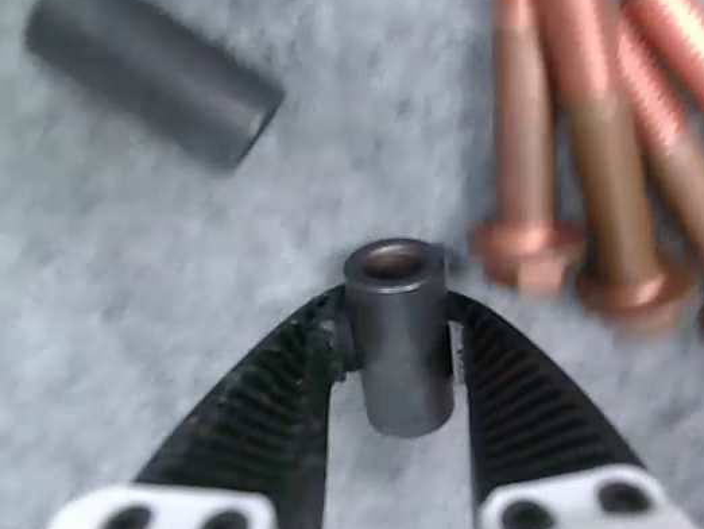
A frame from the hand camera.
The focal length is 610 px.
### Give me the longest visible dimension of the black sleeve seen at 399,362. No need to be exact. Tell me briefly.
around 4 cm

### i need the depth for the black sleeve seen at 399,362
No need to be exact. Tell me briefly.
It's 11 cm away.

### Determine the physical width of the black sleeve seen at 399,362. No need to be exact. Tell me briefly.
2 cm or so.

